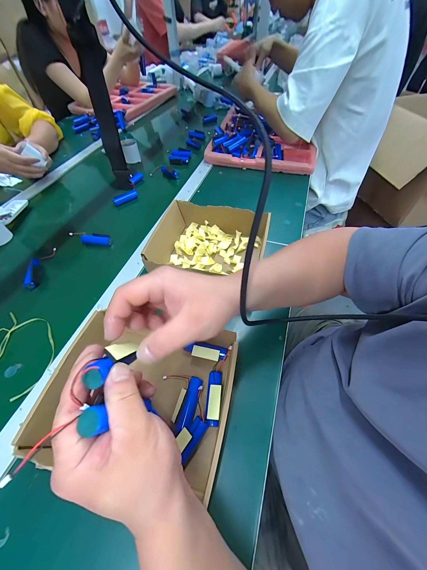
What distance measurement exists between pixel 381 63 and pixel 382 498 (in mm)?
845

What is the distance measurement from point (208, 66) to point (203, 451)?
190.8 cm

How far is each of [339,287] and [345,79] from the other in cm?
56.8

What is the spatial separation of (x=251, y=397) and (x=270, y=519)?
0.198m

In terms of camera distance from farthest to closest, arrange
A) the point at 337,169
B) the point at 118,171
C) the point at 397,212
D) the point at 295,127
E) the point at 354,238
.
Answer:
the point at 397,212 > the point at 337,169 > the point at 295,127 > the point at 118,171 > the point at 354,238

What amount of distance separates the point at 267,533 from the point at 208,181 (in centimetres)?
73.4

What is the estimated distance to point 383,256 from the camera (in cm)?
23.8

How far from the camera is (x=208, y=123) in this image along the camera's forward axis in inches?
34.89

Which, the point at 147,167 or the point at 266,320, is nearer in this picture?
the point at 266,320

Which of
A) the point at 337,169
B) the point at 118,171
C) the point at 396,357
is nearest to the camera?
the point at 396,357

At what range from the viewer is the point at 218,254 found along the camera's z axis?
18.14 inches

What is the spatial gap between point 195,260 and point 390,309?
0.314 m

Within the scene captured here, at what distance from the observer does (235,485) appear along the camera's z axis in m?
0.258

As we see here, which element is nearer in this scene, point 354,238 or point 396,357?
point 396,357

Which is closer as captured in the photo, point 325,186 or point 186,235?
point 186,235

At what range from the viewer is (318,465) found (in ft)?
0.804

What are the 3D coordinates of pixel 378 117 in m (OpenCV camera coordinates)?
(0.485, -0.494, 0.644)

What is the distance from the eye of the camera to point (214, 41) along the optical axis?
5.730 feet

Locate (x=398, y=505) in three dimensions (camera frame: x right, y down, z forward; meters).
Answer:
(0.141, 0.168, 0.167)

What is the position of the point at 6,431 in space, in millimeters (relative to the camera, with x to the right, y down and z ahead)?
(-270, 191, 285)

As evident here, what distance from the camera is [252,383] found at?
0.329 m

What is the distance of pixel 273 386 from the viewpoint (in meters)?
0.329

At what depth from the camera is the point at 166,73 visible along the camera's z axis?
1.161m
